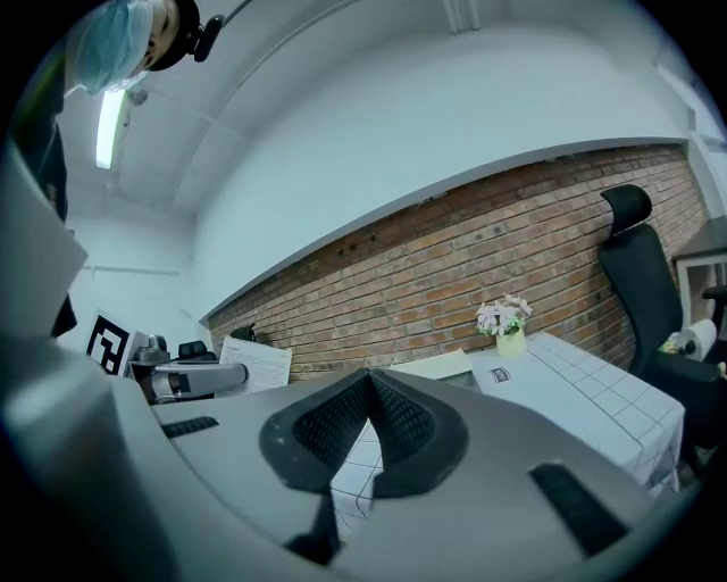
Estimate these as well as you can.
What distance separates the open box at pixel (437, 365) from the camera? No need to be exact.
That's 19 in.
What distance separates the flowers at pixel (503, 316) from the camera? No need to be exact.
That's 18 in.
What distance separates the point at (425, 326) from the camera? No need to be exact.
That's 28 in.
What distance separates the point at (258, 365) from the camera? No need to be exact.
That's 7 in.
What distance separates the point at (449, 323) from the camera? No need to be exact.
That's 27 in.
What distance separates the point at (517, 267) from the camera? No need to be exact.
That's 22 in.
